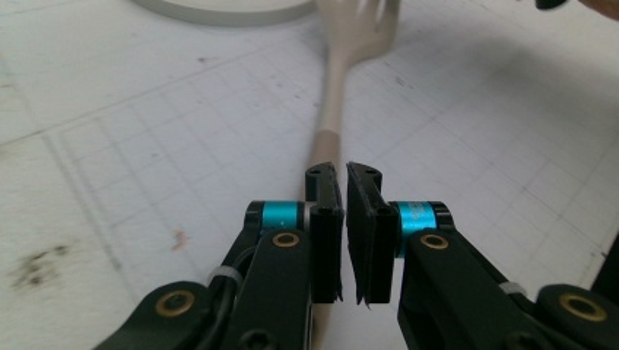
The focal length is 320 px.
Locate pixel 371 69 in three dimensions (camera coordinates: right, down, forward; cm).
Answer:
(4.8, -8.3, 24.7)

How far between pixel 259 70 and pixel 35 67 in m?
0.142

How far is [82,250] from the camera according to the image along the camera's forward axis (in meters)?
0.141

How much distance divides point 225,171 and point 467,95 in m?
0.192

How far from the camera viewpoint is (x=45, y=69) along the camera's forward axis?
0.664ft

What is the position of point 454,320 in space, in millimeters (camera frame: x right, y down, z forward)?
(24, 24, 51)

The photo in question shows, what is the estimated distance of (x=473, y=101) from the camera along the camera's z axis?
0.241 metres

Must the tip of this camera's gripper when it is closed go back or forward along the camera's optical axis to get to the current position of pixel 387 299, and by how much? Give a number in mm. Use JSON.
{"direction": "back", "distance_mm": 32}

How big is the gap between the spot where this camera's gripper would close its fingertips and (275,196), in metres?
0.063

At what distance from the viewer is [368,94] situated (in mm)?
229

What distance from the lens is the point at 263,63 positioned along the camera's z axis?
234 millimetres

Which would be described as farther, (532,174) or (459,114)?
(459,114)

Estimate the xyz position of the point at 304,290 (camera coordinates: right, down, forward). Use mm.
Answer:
(-1, 21, 56)

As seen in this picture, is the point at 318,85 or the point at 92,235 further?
the point at 318,85

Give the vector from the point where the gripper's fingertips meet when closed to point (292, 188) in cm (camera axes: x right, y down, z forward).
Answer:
(-1.9, 0.0, 6.1)

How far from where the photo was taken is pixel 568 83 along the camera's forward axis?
27.3 centimetres

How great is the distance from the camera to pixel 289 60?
240mm

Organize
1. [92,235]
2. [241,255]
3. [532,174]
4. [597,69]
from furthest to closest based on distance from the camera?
1. [597,69]
2. [532,174]
3. [92,235]
4. [241,255]

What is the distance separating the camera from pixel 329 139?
0.194m

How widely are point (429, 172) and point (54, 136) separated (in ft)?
0.711

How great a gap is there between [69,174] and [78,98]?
0.190 ft

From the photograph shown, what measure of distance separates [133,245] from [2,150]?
9.3 centimetres

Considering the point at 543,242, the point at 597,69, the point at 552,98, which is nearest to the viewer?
the point at 543,242

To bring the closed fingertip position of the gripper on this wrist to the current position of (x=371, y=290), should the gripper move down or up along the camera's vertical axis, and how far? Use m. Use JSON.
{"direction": "down", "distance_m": 0.022}

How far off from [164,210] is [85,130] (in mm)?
73

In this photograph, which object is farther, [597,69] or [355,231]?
[597,69]

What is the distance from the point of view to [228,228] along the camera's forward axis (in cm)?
15.6
